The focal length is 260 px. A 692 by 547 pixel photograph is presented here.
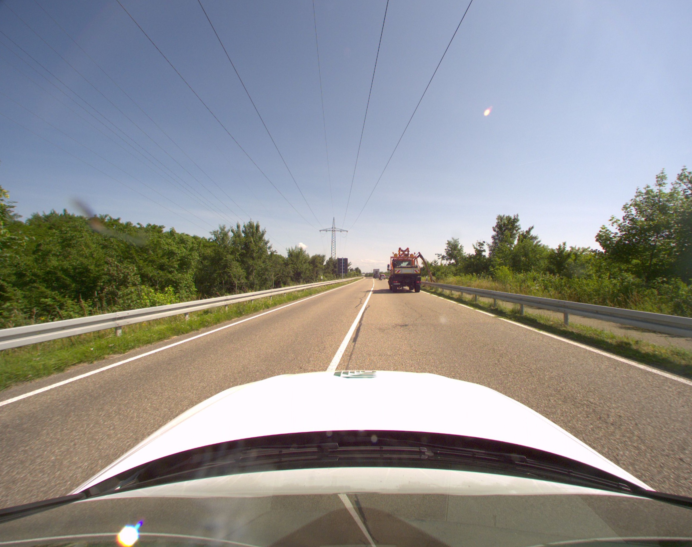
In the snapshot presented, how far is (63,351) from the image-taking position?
15.4 feet

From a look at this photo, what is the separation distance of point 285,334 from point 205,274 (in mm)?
24531

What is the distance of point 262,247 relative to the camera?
27.5 m

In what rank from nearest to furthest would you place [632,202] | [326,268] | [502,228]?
[632,202] < [502,228] < [326,268]

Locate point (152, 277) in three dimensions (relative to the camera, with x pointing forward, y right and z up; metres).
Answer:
(15.13, -11.00, -0.19)

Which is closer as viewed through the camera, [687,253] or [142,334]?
[142,334]

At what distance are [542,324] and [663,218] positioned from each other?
1070 centimetres

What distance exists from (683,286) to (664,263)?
4.48 m

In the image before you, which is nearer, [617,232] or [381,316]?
[381,316]

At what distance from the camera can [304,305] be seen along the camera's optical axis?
13015mm

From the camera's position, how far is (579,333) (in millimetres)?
5787

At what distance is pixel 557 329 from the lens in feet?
20.9

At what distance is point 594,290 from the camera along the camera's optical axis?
11032mm

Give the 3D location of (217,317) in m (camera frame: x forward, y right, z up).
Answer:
(8.44, -4.12, -1.39)

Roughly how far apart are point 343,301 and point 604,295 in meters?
11.4

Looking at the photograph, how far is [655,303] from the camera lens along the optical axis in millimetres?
8081

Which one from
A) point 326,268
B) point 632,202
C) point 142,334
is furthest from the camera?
point 326,268

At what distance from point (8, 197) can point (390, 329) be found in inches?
420

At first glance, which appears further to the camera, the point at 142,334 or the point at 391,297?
the point at 391,297

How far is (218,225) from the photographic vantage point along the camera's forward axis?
972 inches

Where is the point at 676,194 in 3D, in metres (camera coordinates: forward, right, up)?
(11.85, 15.50, 3.64)

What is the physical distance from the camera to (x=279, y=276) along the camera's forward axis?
37.3 m

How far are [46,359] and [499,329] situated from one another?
9293 millimetres
